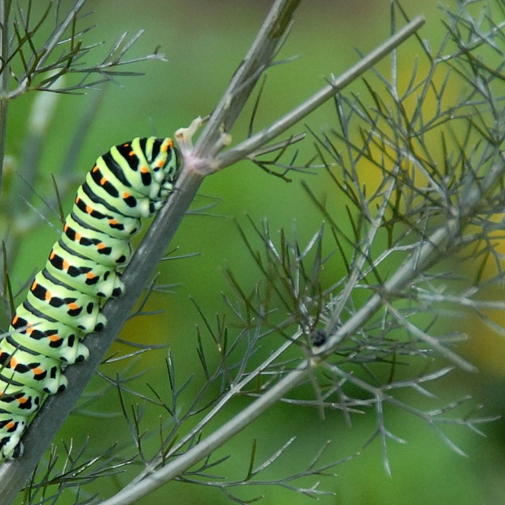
1. Could you work out the distance between the surface at (38, 292) and the caterpillar body segment at (72, 288)?
Roughly 0.3 inches
2. Check if the thin green stem at (315, 99) is closer to camera than the surface at (38, 307).
Yes
3. Depth estimate for the caterpillar body segment, please.
Roughly 6.0 inches
